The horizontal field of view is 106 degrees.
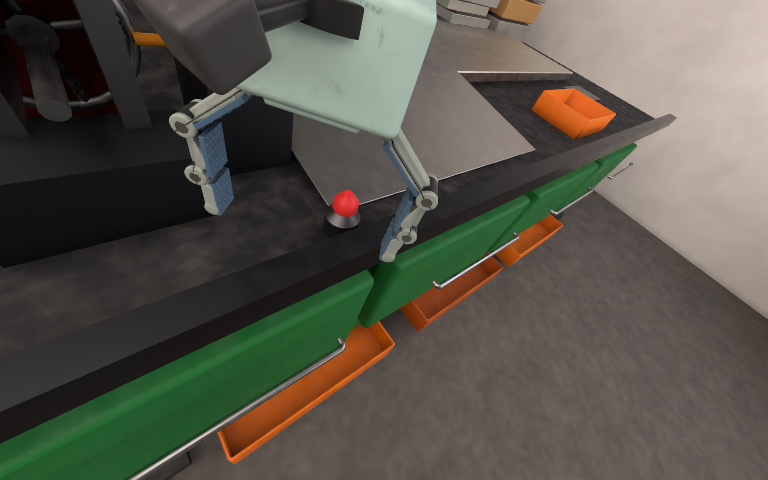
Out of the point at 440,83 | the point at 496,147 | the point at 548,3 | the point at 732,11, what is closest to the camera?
the point at 496,147

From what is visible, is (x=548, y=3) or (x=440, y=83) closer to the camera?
(x=440, y=83)

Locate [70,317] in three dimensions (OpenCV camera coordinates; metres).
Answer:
(-0.373, 0.092, 0.346)

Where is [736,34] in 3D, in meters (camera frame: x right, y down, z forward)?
(2.529, -1.474, 2.091)

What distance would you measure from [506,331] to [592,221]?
1729 mm

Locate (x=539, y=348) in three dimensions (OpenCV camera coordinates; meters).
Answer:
(0.843, 0.588, 1.581)

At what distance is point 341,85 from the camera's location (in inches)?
5.53

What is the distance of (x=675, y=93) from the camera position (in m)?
2.406

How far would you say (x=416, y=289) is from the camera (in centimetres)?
99.6

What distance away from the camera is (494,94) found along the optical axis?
1.337 metres

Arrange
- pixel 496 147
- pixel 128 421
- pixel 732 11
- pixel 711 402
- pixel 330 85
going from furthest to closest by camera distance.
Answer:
pixel 732 11 → pixel 711 402 → pixel 496 147 → pixel 128 421 → pixel 330 85

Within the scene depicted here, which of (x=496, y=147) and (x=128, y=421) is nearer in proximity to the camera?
(x=128, y=421)

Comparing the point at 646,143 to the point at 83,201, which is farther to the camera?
the point at 646,143

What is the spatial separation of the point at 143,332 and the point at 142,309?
2.8cm

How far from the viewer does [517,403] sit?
4.428 ft

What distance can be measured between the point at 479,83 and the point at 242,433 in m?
1.676

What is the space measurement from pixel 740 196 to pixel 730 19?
1.304 metres

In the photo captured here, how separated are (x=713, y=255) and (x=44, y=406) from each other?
3.912 meters

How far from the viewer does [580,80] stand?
6.890ft

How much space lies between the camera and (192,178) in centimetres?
21.6

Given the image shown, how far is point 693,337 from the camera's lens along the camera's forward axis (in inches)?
78.88

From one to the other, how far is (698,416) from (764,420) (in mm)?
533

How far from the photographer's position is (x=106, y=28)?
0.321 meters
